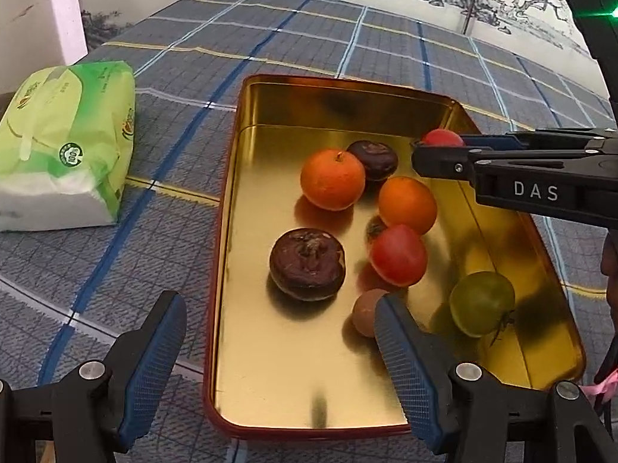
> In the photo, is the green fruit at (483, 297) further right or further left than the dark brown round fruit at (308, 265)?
right
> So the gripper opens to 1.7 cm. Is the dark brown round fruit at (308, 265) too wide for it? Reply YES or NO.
YES.
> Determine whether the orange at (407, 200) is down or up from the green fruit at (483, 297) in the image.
up
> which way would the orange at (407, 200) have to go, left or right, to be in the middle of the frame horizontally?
left
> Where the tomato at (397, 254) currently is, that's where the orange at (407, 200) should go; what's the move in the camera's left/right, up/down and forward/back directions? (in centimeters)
left 1.4, down 2.9, back 2.3
